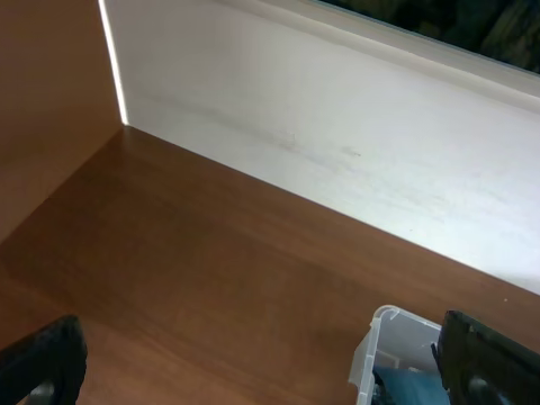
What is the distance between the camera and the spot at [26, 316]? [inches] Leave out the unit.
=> 23.1
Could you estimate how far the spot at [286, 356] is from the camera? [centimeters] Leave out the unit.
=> 61.4
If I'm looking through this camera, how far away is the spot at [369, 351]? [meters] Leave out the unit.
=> 0.505
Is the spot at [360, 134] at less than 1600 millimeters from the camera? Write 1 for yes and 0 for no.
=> 1
